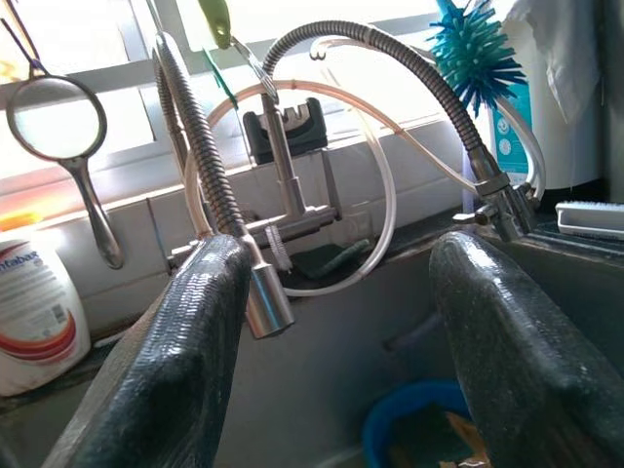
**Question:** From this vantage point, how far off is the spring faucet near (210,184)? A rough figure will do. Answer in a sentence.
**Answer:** The camera is separated from the spring faucet near (210,184) by 20 cm.

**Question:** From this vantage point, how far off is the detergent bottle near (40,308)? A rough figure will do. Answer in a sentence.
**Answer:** The camera is separated from the detergent bottle near (40,308) by 34 cm.

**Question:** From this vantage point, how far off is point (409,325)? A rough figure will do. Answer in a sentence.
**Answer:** The camera is separated from point (409,325) by 46 cm.

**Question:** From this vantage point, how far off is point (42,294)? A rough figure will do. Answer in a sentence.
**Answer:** The camera is separated from point (42,294) by 34 cm.

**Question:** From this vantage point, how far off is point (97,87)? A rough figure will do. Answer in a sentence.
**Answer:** The camera is separated from point (97,87) by 37 cm.

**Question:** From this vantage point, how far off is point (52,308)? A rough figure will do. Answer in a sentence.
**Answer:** The camera is separated from point (52,308) by 34 cm.

